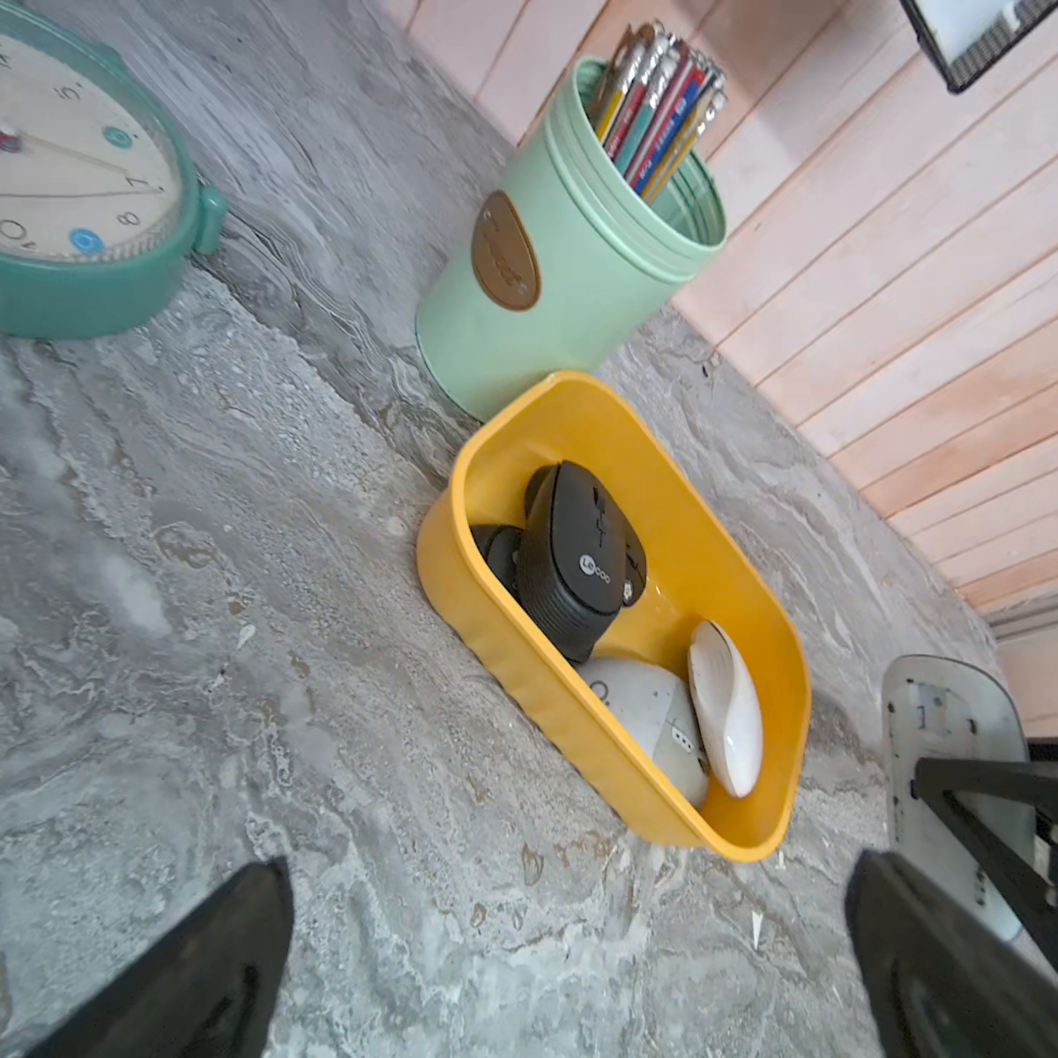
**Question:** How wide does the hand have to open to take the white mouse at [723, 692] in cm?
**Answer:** 3.6 cm

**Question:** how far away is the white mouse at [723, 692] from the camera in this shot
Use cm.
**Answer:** 31.8 cm

